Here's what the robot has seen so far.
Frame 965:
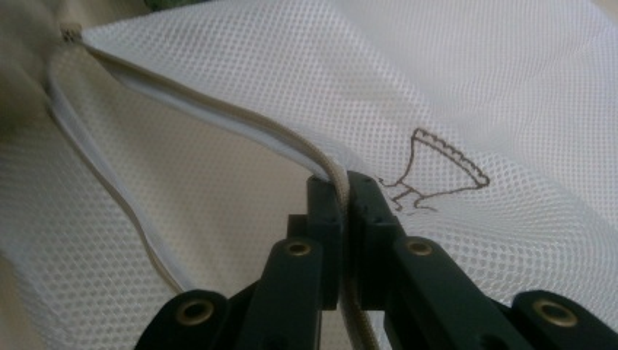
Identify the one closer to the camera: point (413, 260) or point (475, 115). Point (413, 260).
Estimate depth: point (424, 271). 63 mm.
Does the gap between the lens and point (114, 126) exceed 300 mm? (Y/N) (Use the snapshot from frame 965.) N.
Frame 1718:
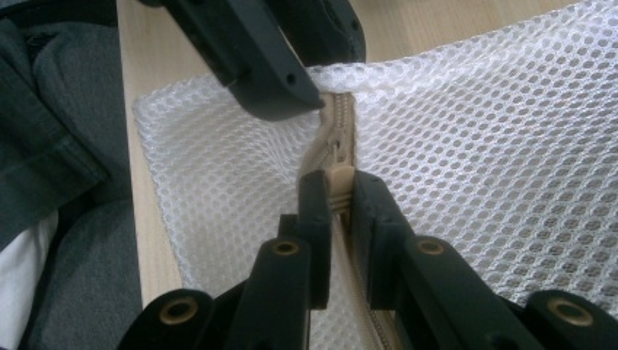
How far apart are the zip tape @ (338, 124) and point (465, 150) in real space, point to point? 71 mm.
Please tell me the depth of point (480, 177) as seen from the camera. 134 mm.
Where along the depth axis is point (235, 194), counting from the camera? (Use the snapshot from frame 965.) 180 mm.
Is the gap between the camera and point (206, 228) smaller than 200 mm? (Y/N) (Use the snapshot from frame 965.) Y.
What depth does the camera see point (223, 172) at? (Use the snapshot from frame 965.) 183 mm.
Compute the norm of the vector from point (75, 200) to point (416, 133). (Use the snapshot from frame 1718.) 261 mm.
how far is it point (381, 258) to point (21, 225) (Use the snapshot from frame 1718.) 242 mm.
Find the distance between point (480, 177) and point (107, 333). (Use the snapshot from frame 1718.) 246 mm.
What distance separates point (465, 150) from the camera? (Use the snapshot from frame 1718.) 136 mm.
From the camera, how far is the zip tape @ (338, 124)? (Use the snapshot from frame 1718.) 96 mm.
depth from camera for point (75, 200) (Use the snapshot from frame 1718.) 250 mm.
